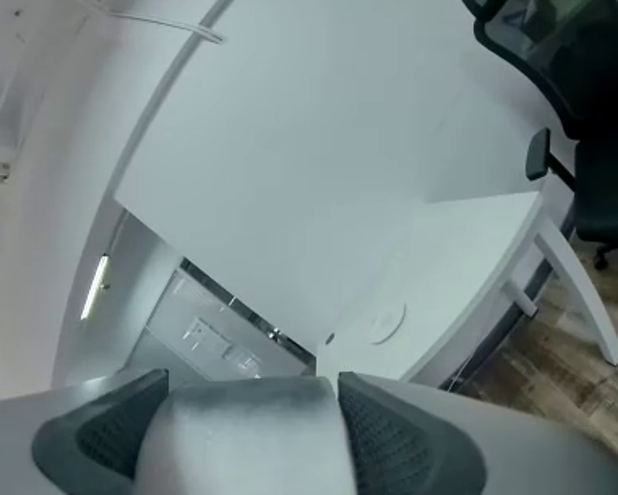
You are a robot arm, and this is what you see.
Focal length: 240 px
Operator: Straight-line distance, the worktop located at <419, 266> to the spot at <265, 208>? Report lengths in m. Use a full sentence.
Robot: The distance from the worktop located at <419, 266> to the spot at <265, 208> is 0.687 m.
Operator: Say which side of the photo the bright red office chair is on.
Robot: The office chair is on the right side, but it is black rather than red.
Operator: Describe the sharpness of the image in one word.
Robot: Soft
Operator: What's the distance from my viewpoint to the spot at <265, 208>? Report lengths in m. Use a full sentence.
Robot: The camera is separated from the spot at <265, 208> by 1.116 m.
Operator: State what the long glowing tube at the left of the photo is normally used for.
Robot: It is a light, normally used to illuminate a room.
